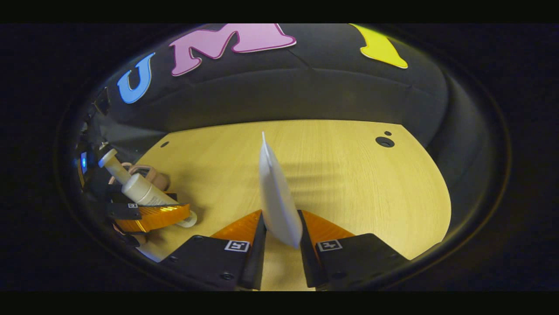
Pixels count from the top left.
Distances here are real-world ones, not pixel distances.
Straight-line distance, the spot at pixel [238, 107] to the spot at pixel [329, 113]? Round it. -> Straight line: 0.29 m.
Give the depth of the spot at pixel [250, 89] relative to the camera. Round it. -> 0.31 m or so.
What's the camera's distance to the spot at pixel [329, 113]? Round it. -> Roughly 0.36 m from the viewpoint.
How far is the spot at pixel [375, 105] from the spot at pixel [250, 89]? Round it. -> roughly 0.39 m
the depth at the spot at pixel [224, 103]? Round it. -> It's about 0.35 m away.
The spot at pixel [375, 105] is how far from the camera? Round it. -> About 0.28 m from the camera.
